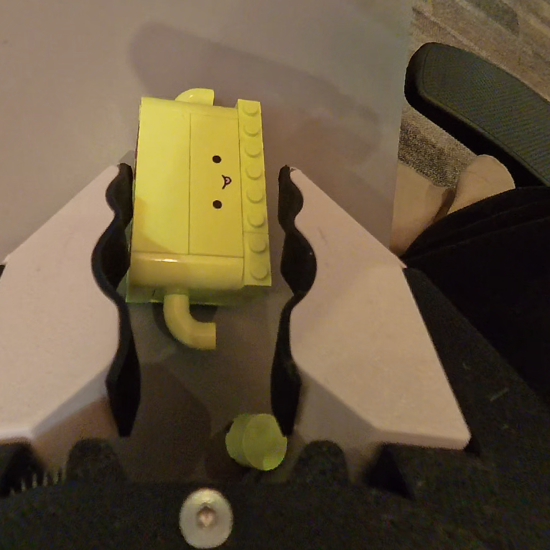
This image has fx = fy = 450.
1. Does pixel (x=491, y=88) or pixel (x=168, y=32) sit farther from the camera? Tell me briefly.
Pixel (x=491, y=88), I'd say.
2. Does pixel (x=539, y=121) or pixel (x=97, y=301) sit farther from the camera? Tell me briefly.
Pixel (x=539, y=121), I'd say.
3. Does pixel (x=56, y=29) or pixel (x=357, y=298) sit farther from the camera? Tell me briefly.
Pixel (x=56, y=29), I'd say.
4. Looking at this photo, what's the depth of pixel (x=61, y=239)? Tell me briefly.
About 9.3 centimeters.
